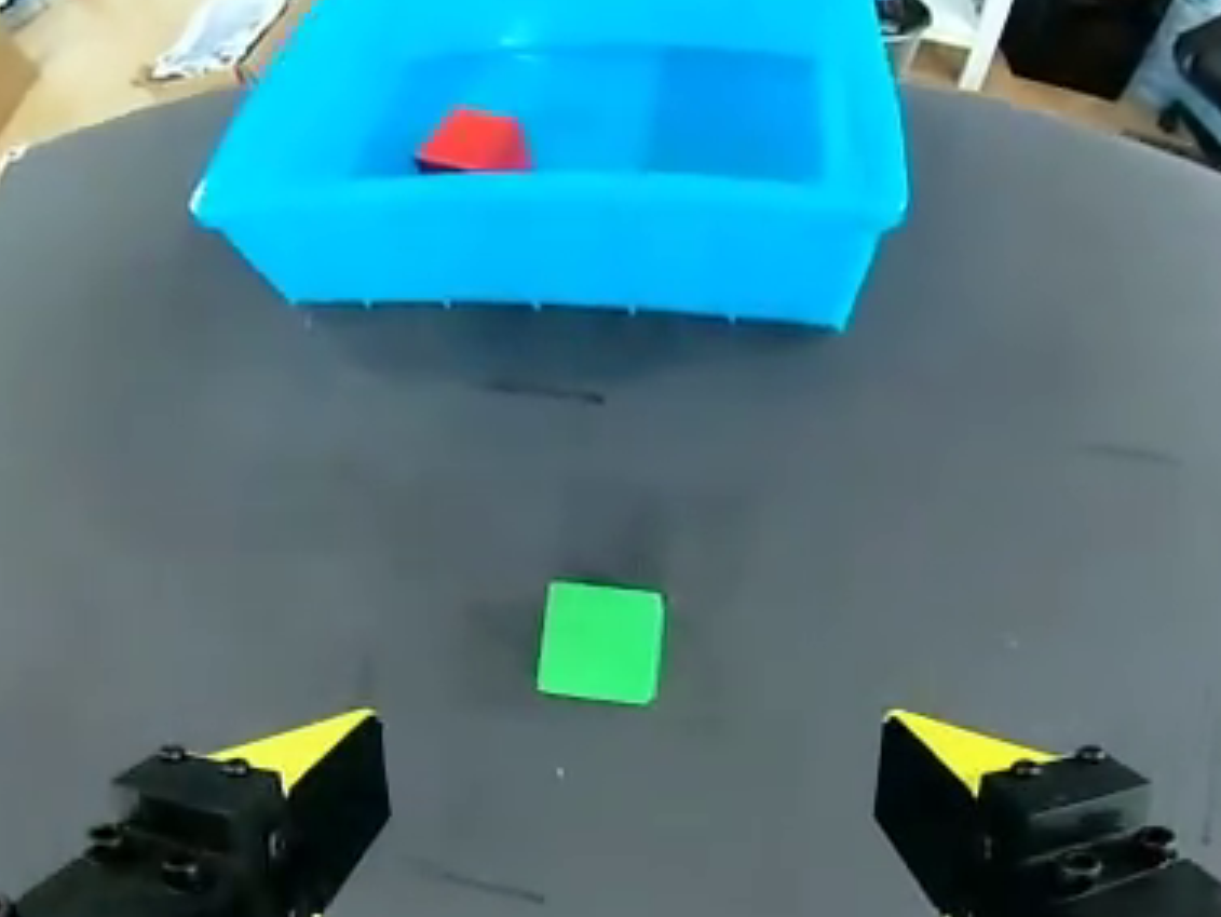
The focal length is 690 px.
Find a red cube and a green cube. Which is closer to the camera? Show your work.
Red cube: at (474, 140), depth ≈ 22.1 cm
Green cube: at (604, 633), depth ≈ 16.8 cm
Depths: 16.8 < 22.1
Closer to the camera: green cube
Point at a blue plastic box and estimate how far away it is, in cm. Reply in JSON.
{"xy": [694, 82], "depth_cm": 26.2}
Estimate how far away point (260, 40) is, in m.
1.03
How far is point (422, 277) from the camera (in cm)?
21.7
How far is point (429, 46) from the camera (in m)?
0.27
